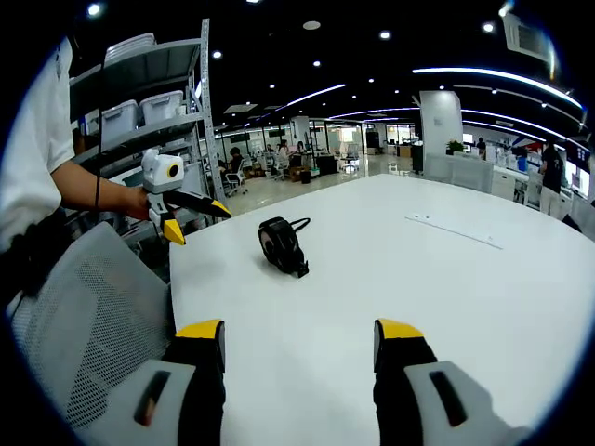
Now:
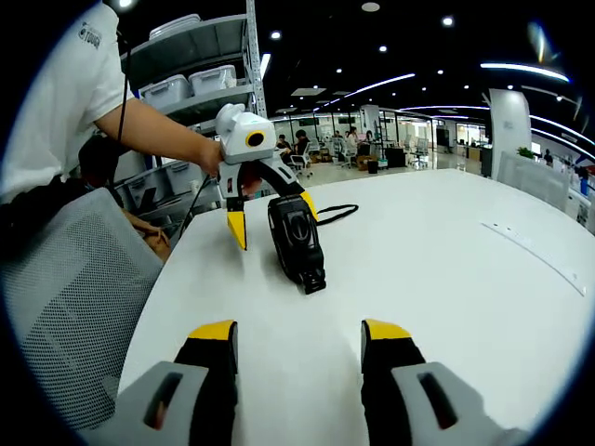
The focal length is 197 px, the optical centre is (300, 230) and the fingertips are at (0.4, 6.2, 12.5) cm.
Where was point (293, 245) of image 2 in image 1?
[285, 249]
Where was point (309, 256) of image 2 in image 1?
[295, 255]
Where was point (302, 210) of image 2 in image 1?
[287, 226]
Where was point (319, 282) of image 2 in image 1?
[305, 268]
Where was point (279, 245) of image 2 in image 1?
[274, 252]
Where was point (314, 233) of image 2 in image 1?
[296, 240]
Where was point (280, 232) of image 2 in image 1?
[276, 242]
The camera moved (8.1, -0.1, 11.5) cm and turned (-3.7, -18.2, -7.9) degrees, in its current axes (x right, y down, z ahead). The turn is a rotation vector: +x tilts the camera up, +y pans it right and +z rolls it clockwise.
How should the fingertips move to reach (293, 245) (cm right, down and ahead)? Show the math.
Same point in image 1: (285, 249)
Lens distortion: small
With the camera's turn undone = (285, 249) rotated by (3.7, 18.2, 7.9) degrees = (347, 239)
Parallax in x = 347 - 293 = 54 px
Pixels from centre = 347 - 300 = 47 px
Depth = (focal length * move right - pixels from centre * move ahead) / parallax = (197 * 8.1 - 47 * 11.5) / 54 = (1595.7 - 540.5) / 54 = 1055.2 / 54 = 19.5 cm
Right of the camera = (x - centre x) * depth / focal length = (293 - 300) * 19.5 / 197 = -0.7 cm
Down from the camera = (y - centre y) * depth / focal length = (245 - 230) * 19.5 / 197 = 1.5 cm
From the fingertips = (right, down, depth) - fingertips = (-0.7, 1.5, 19.5) - (0.4, 6.2, 12.5) = (-1.1, -4.7, 7.0) cm
Between the fingers? no
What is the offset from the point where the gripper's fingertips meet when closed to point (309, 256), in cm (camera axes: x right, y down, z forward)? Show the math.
Same point in image 1: (295, 255)
Lens distortion: small
With the camera's turn undone = (295, 255) rotated by (3.7, 18.2, 7.9) degrees = (356, 246)
Parallax in x = 356 - 309 = 47 px
Pixels from centre = 356 - 300 = 56 px
Depth = (focal length * move right - pixels from centre * move ahead) / parallax = (197 * 8.1 - 56 * 11.5) / 47 = (1595.7 - 644) / 47 = 951.7 / 47 = 20.2 cm
Right of the camera = (x - centre x) * depth / focal length = (309 - 300) * 20.2 / 197 = 0.9 cm
Down from the camera = (y - centre y) * depth / focal length = (256 - 230) * 20.2 / 197 = 2.7 cm
From the fingertips = (right, down, depth) - fingertips = (0.9, 2.7, 20.2) - (0.4, 6.2, 12.5) = (0.5, -3.5, 7.7) cm
Between the fingers? no
